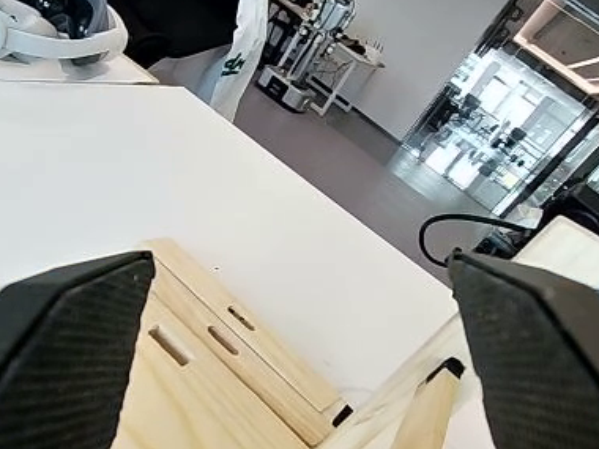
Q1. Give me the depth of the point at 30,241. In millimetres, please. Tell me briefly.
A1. The point at 30,241 lies at roughly 370mm from the camera.

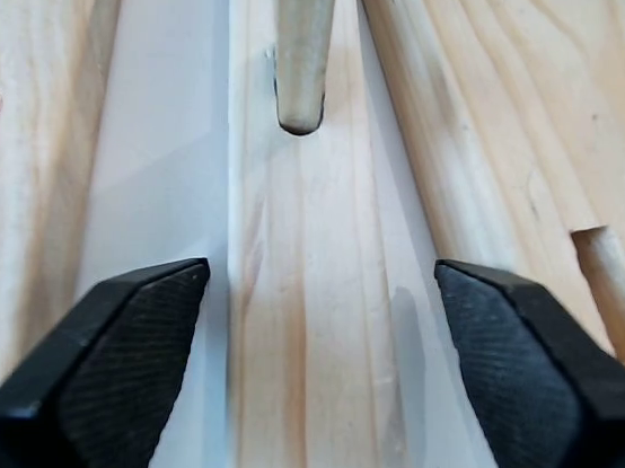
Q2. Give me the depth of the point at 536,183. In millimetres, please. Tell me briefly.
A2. The point at 536,183 lies at roughly 98mm from the camera.

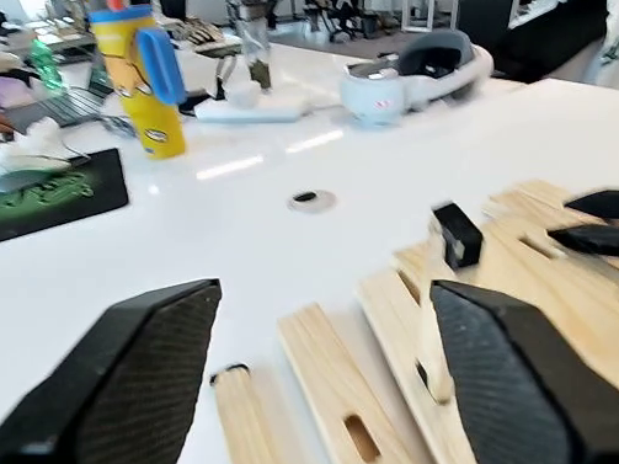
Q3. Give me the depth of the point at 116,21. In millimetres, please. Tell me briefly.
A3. The point at 116,21 lies at roughly 530mm from the camera.

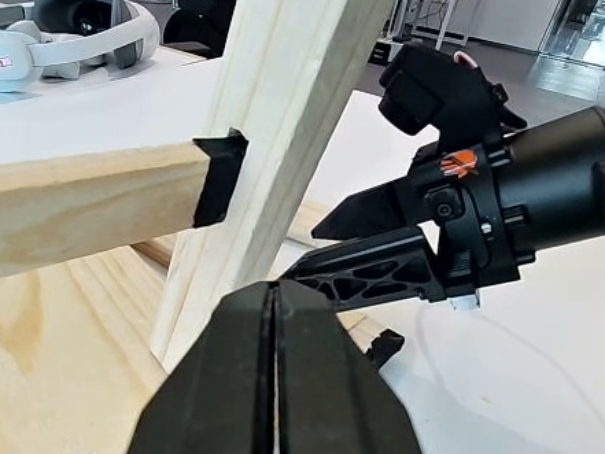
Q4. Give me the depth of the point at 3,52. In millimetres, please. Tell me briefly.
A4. The point at 3,52 lies at roughly 478mm from the camera.

